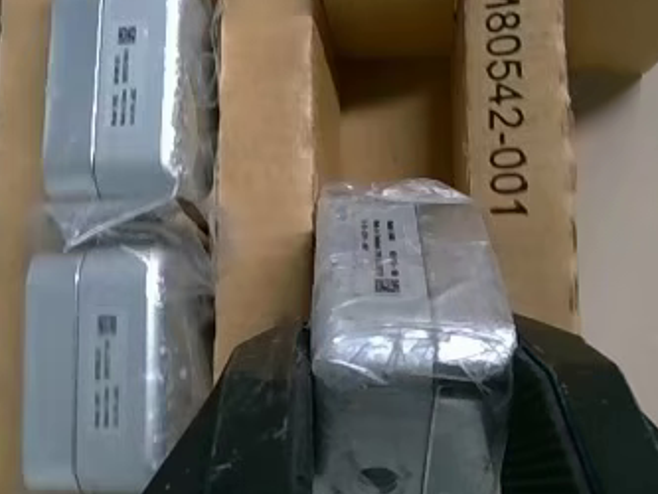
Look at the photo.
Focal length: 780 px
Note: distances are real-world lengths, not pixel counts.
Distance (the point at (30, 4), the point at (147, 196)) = 1.9 in
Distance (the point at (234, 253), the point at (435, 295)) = 2.1 in
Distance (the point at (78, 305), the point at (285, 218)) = 1.4 in
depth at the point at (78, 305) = 4.7 in
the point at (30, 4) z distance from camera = 5.7 in
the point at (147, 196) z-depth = 4.9 in
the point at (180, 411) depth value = 4.8 in
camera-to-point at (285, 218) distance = 5.2 in
